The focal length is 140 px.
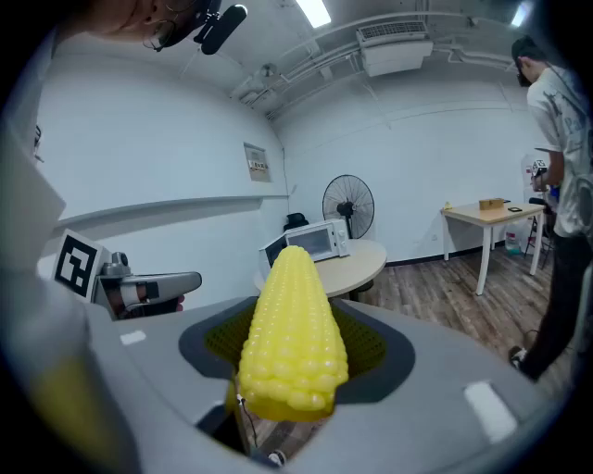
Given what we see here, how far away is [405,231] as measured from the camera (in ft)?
5.707

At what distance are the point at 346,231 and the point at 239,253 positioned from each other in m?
1.191

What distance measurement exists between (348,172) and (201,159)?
1.894 meters

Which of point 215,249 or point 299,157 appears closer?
point 215,249

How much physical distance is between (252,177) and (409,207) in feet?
7.200

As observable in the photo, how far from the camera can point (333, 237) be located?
0.945 metres

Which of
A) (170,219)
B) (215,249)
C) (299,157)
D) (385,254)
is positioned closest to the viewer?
(385,254)

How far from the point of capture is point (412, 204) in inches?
63.58

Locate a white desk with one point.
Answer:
[491,214]

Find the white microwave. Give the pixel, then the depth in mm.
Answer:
(315, 243), 1077 mm

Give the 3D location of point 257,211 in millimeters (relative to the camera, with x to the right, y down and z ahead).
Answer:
(-547, -279, 1865)

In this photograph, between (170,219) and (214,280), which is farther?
(214,280)

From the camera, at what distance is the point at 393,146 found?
155.3cm

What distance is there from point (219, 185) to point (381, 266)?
4.937ft

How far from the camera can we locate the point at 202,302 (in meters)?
1.060

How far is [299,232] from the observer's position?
948 mm

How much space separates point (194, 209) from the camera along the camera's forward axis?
1138 mm

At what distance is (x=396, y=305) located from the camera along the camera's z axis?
1.187 metres

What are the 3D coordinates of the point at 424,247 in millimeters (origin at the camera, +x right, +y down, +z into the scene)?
(1899, 236, 1643)

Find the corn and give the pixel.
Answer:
(295, 324)
